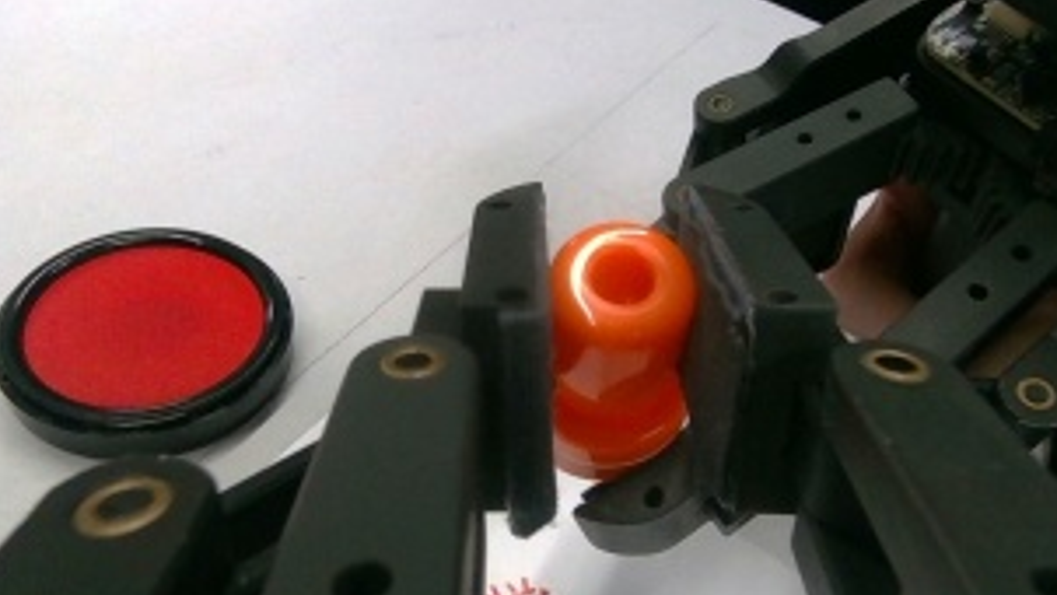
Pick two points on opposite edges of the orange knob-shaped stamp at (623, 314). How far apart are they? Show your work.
Real size ~ 3.3 cm
Opposite edges: (621, 222), (627, 466)
Size in the image = sqrt((627 - 621)**2 + (466 - 222)**2) = 244 px
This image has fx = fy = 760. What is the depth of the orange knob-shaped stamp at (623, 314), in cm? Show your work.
Distance from the camera = focal length * real size / size in the image = 760 * 3.3 / 244 = 10.3 cm
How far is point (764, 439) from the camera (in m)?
0.086
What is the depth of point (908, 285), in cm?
17.5
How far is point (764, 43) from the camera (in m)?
0.415
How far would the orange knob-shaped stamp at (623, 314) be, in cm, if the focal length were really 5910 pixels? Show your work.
Distance from the camera = focal length * real size / size in the image = 5910 * 3.3 / 244 = 79.9 cm
